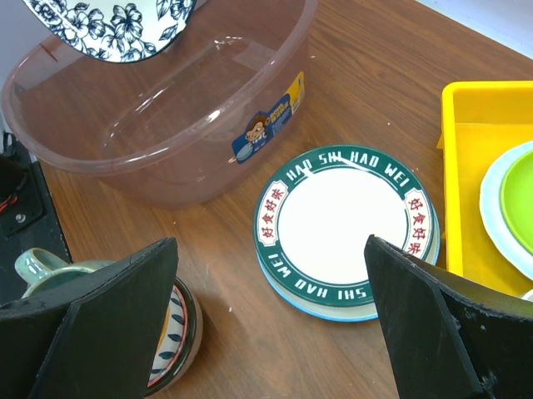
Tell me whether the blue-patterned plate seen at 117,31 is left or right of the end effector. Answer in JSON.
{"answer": "left"}
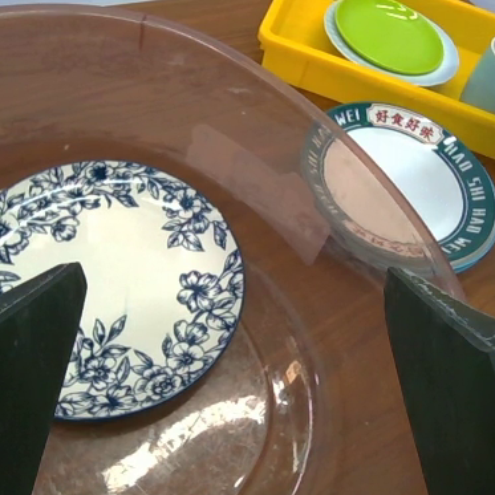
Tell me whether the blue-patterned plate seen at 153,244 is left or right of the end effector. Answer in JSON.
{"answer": "left"}
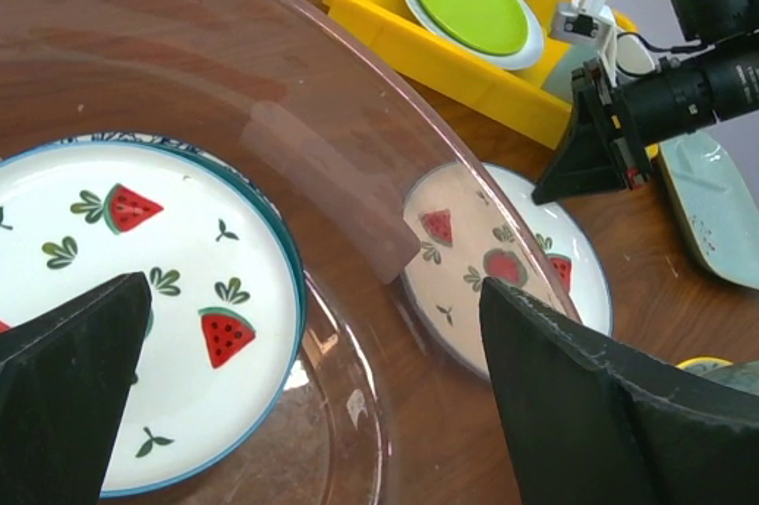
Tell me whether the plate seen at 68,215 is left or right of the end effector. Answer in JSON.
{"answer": "left"}
